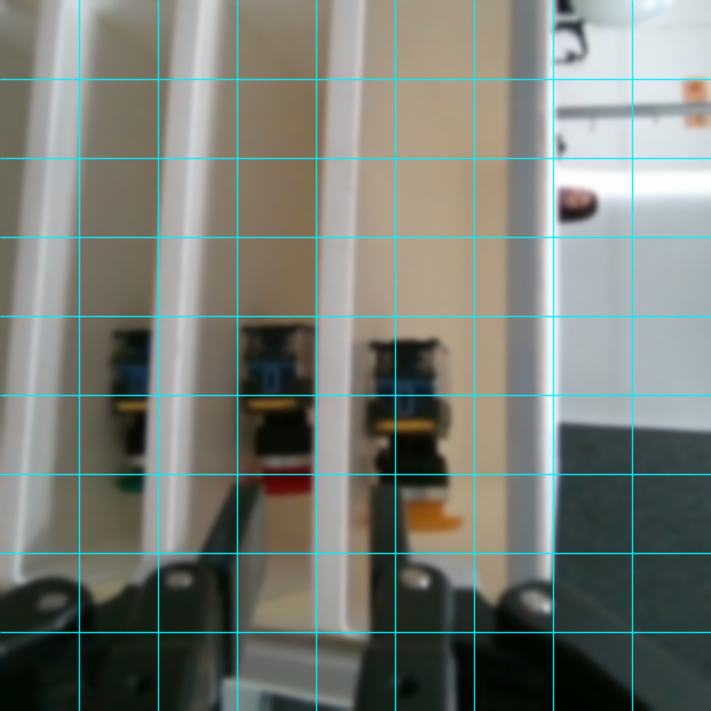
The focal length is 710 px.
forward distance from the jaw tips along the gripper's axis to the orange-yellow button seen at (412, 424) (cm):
11.9
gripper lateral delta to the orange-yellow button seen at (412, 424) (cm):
right by 3.1
